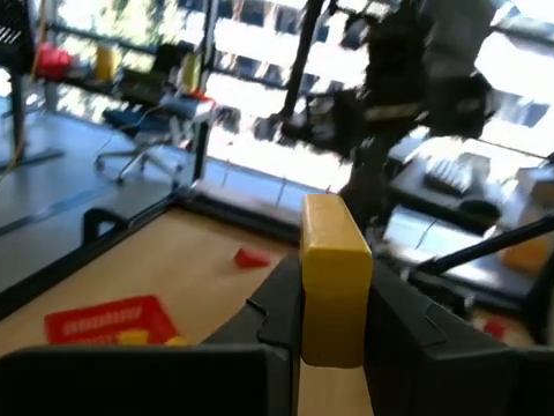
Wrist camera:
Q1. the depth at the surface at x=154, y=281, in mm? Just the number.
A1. 555

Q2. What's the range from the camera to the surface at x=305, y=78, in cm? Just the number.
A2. 115.7

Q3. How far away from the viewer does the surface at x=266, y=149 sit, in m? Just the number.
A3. 3.460

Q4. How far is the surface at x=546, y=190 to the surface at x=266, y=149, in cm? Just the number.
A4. 231.1

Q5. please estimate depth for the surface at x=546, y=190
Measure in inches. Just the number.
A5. 108.2

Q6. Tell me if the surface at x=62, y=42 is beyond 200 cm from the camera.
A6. Yes.

